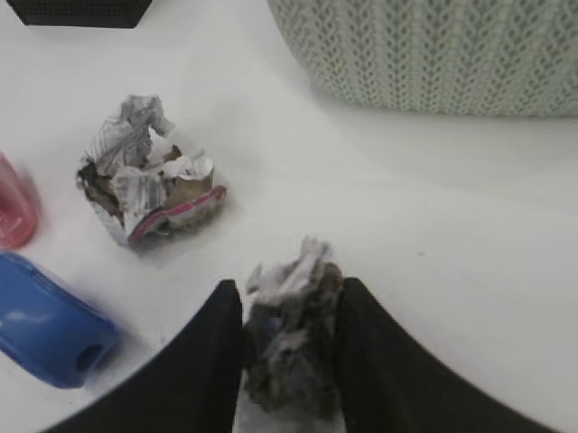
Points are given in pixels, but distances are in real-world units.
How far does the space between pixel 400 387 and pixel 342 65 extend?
0.343 feet

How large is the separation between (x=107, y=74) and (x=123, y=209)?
10.0 centimetres

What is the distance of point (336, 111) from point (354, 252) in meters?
0.060

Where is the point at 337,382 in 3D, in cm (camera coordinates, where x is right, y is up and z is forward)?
(1.2, -4.6, 11.1)

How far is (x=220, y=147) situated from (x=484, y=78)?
9.4 cm

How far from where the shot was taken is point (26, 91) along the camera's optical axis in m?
0.211

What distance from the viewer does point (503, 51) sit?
122mm

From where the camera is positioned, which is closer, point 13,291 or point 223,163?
point 13,291

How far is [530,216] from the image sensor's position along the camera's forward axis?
0.134 m

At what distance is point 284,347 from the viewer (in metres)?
0.104

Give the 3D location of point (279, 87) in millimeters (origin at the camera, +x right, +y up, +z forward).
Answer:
(-5, 47, 183)

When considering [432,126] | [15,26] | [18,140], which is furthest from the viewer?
[15,26]

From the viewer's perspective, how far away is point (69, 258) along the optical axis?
0.154 m

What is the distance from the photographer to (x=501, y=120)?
154 millimetres

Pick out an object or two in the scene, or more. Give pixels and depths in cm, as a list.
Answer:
- woven wall [433, 54]: 12.9 cm

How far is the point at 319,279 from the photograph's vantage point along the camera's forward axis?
0.107 metres

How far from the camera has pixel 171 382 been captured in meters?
0.073

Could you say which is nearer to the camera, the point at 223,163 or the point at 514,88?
the point at 514,88
